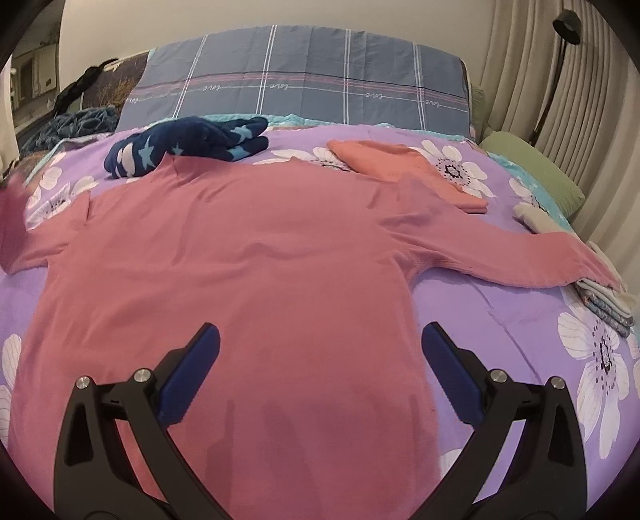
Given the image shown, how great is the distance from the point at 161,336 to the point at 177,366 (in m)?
0.100

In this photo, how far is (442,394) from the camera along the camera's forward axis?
0.426 ft

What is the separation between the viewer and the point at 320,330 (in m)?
0.160

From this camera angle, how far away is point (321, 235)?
0.227 m

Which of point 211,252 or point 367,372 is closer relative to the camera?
point 367,372

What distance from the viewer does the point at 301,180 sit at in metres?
0.297

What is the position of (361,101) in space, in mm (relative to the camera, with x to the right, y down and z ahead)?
(155, -574, 802)

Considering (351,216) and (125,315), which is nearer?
(125,315)

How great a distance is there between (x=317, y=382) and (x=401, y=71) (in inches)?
43.79

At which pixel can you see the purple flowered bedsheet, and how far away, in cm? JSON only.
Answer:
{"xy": [500, 320], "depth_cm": 16.5}

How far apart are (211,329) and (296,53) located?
3.361 ft

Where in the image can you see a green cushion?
(536,172)

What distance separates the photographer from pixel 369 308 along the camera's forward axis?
17.2 centimetres

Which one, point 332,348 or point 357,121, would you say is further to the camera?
point 357,121

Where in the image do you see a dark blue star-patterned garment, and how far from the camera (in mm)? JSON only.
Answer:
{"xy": [188, 144], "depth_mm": 284}

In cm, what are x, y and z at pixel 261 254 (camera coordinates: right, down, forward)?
(-5.1, 0.1, 20.9)

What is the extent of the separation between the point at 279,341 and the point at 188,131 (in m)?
0.308

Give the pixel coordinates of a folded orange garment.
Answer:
(404,168)

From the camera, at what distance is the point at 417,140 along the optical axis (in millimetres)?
562

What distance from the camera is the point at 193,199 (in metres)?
0.259

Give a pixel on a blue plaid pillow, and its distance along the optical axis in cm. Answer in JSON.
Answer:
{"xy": [300, 84], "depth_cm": 75.0}

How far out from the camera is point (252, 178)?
295 millimetres
